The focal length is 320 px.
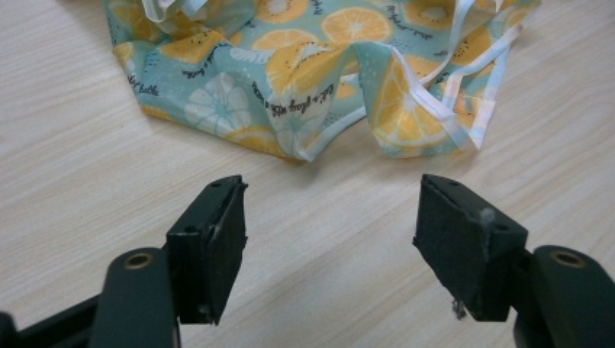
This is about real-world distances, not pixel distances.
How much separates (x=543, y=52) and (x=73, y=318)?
0.281m

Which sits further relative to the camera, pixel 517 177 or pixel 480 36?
pixel 480 36

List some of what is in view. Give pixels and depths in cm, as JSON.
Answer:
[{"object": "teal cloth bag", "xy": [312, 65], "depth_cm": 14.1}]

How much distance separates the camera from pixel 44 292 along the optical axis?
0.443 feet

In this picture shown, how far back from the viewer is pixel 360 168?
166mm

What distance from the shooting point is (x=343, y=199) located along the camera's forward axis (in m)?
0.157

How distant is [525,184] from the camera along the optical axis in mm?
160

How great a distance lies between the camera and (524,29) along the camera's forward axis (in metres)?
0.228

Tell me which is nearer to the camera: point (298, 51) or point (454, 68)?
point (298, 51)

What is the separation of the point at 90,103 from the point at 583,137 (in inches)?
11.53

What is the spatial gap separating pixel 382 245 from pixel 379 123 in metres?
0.061

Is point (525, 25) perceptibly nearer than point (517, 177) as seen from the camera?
No

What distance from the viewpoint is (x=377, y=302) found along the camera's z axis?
0.131 meters

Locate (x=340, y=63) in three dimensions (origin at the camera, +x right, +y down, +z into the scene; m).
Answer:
(0.015, -0.050, 0.142)

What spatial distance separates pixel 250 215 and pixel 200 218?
80 millimetres

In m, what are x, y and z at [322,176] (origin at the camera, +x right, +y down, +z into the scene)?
(0.008, 0.001, 0.165)

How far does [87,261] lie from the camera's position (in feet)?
0.467

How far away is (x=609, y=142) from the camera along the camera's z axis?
0.567 feet
